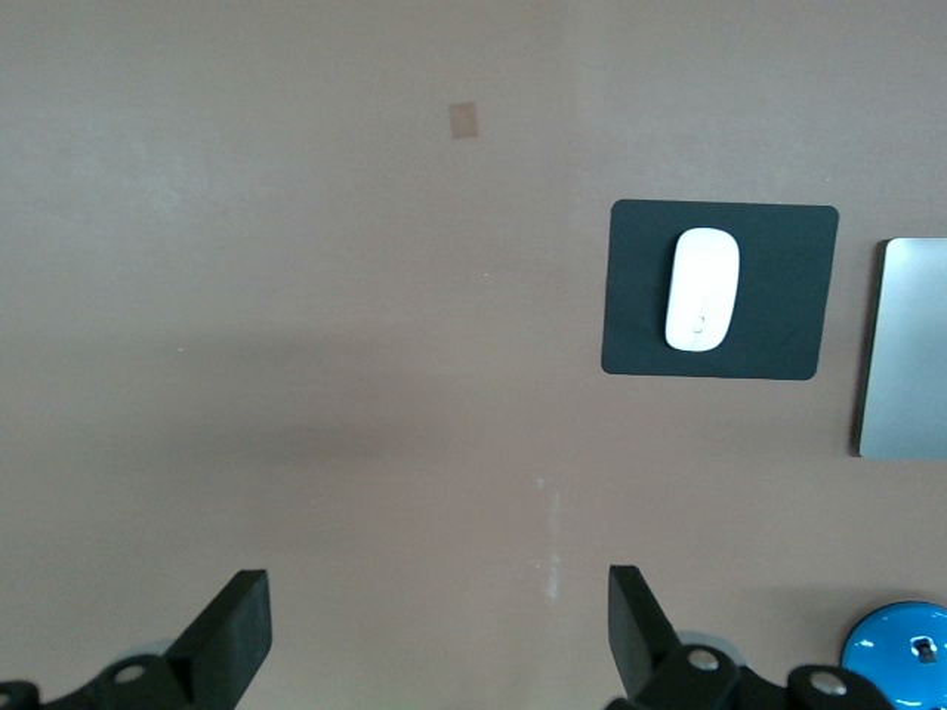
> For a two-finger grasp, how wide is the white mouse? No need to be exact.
about 58 mm
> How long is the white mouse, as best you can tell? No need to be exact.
about 110 mm
